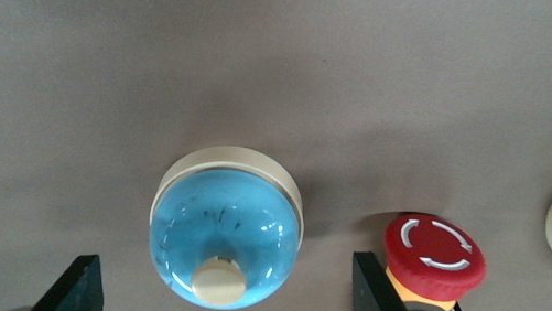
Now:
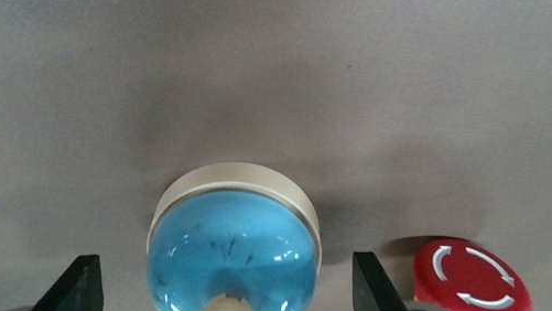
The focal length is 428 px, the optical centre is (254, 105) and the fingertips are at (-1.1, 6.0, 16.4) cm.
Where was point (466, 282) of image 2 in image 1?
[429, 249]
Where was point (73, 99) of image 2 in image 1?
[85, 91]
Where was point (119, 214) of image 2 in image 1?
[126, 192]
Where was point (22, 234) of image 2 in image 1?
[40, 211]
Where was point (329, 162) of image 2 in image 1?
[309, 145]
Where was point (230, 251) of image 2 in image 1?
[221, 219]
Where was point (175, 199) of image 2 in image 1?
[174, 177]
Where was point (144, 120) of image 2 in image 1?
[147, 109]
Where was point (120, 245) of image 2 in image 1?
[127, 220]
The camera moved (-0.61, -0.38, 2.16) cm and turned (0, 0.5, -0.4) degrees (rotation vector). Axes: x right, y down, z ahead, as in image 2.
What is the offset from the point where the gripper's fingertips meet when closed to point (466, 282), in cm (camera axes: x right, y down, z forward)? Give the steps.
In image 1: (429, 249)
Lens distortion: small
Without the rotation = (429, 249) rotated by (0, -0.5, 0.4) degrees = (424, 250)
Parallax in x = 424 - 466 = -42 px
Pixels from centre = 424 - 254 = 170 px
Depth = (focal length × move right - pixels from centre × move ahead) / parallax = (428 × (-0.61) - 170 × 2.16) / (-42) = (-261.08 - 367.2) / (-42) = -628.28 / (-42) = 15.0 cm
Right of the camera = (x - centre x) × depth / focal length = (466 - 254) × 15.0 / 428 = 7.4 cm
Down from the camera = (y - centre y) × depth / focal length = (282 - 105) × 15.0 / 428 = 6.2 cm
Offset = (right, down, depth) - fingertips = (7.4, 6.2, 15.0) - (-1.1, 6.0, 16.4) = (8.5, 0.2, -1.4) cm
Between the fingers? no
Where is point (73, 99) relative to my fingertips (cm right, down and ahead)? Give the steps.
In image 1: (85, 91)
Lens distortion: small
Without the rotation = (85, 91) rotated by (0, -0.5, 0.4) degrees = (81, 90)
Parallax in y = 90 - 99 = -9 px, too small to triangulate
Depth ≈ 14.6 cm
Right of the camera = (x - centre x) × depth / focal length = (73 - 254) × 14.6 / 428 = -6.2 cm
Down from the camera = (y - centre y) × depth / focal length = (99 - 105) × 14.6 / 428 = -0.2 cm
Offset = (right, down, depth) - fingertips = (-6.2, -0.2, 14.6) - (-1.1, 6.0, 16.4) = (-5.1, -6.2, -1.8) cm
Between the fingers? no
